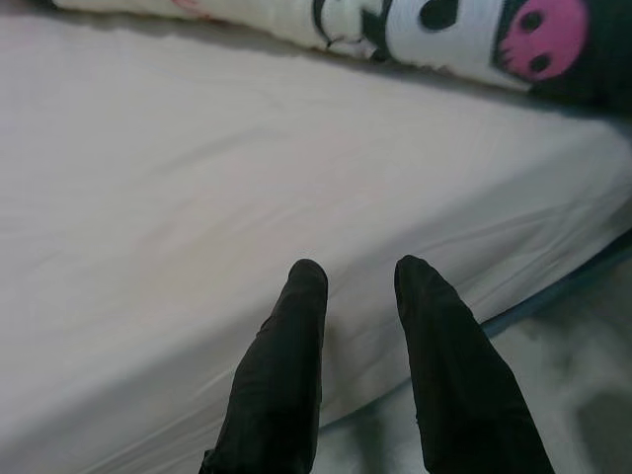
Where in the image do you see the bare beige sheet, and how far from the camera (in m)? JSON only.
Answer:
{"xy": [198, 197], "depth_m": 0.223}

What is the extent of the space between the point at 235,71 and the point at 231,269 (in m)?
0.14

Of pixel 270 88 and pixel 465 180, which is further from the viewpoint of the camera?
pixel 270 88

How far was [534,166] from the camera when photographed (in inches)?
8.54

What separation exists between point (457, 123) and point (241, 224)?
13.1 centimetres

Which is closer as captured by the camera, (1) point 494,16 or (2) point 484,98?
(1) point 494,16

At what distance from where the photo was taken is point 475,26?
0.665 feet

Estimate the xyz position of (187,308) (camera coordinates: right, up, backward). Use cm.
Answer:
(-6.3, -3.4, -19.4)

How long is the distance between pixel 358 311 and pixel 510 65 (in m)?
0.15

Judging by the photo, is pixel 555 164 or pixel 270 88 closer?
pixel 555 164

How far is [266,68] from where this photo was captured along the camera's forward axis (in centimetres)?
26.4

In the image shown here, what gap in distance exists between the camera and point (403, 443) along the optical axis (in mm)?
554

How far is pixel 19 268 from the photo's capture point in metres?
0.21

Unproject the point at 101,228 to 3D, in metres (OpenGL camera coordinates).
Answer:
(-0.119, 0.005, -0.220)

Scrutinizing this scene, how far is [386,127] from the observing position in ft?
0.75

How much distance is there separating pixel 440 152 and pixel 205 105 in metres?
0.15

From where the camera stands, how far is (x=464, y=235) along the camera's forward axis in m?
0.22

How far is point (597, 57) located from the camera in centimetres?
18.9
